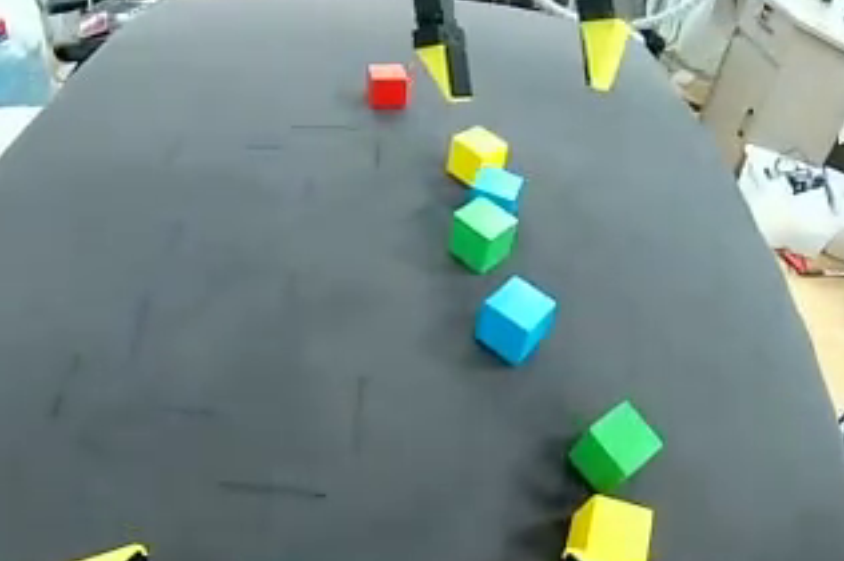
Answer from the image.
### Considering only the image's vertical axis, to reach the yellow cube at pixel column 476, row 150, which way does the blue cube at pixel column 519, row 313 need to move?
up

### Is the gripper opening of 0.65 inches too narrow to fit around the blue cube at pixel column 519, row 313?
yes

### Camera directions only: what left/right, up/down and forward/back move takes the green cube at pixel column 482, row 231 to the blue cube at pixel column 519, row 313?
0.4 inches to the right, 2.0 inches down, 1.4 inches back

